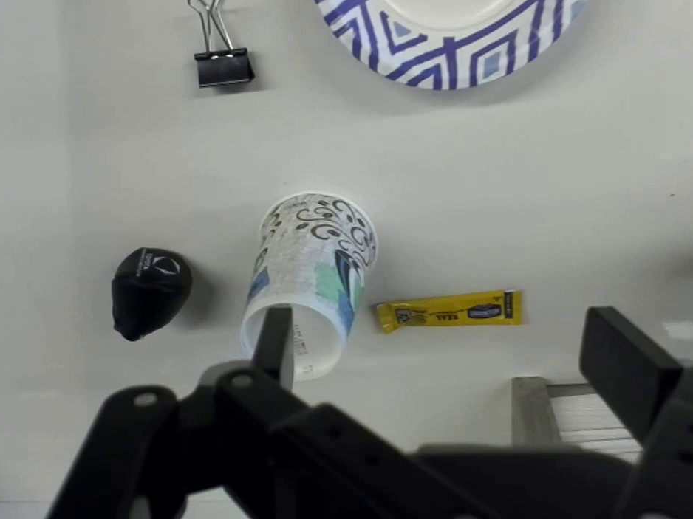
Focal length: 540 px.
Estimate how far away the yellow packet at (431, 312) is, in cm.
40.9
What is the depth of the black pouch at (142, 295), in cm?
38.4
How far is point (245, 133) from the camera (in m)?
0.363
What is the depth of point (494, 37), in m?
0.298
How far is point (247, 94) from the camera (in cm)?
34.9
